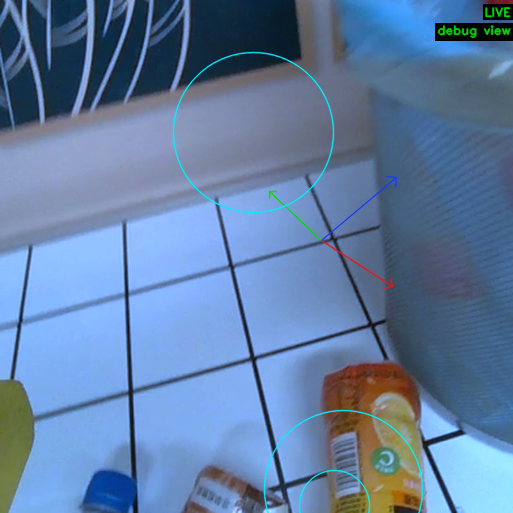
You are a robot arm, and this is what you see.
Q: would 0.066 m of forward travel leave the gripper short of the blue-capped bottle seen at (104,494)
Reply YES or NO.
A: YES
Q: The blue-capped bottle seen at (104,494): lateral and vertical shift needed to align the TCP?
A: 0.109 m left and 0.221 m down should do it.
